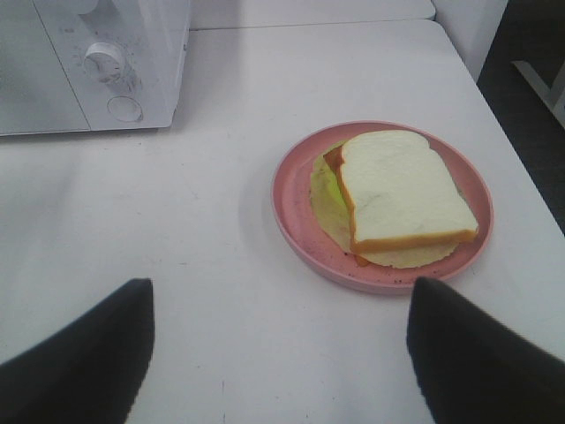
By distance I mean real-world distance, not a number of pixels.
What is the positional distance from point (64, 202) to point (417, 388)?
15.15 inches

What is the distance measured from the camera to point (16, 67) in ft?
1.466

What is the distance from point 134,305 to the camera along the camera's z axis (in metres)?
0.103

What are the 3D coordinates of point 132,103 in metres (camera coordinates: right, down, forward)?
(-0.165, -0.100, 0.487)

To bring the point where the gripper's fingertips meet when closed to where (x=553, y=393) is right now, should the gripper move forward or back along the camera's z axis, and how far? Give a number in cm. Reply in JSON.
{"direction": "back", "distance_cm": 5.2}

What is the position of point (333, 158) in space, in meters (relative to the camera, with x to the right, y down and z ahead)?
(0.052, -0.038, 0.454)

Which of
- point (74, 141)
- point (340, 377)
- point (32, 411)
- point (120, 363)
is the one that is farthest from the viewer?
point (74, 141)

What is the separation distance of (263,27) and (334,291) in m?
0.462

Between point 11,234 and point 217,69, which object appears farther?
point 217,69

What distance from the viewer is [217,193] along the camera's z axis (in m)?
0.474

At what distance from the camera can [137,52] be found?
0.441 m

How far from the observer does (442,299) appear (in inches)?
4.06

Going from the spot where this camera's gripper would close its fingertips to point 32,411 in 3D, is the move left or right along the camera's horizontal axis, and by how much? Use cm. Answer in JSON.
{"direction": "left", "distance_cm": 3.5}

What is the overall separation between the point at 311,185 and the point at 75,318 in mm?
251

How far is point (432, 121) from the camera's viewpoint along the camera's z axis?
21.55 inches

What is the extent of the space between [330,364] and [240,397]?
7.5 cm

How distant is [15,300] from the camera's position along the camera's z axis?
0.398 metres

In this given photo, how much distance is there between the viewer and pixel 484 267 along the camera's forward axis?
0.414 metres

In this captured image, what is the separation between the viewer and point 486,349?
8.3cm

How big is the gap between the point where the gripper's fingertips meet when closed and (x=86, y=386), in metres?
0.054

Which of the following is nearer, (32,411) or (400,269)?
(32,411)

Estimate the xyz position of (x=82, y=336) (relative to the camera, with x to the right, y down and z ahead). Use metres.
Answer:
(-0.038, 0.027, 0.085)

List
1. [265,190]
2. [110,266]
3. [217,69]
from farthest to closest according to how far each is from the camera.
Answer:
[217,69] → [265,190] → [110,266]

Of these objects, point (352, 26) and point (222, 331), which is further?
point (352, 26)

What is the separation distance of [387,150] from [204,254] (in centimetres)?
20.7

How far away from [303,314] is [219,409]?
100 millimetres

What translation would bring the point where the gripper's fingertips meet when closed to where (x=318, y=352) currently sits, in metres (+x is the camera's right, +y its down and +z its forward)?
(0.029, 0.098, 0.243)
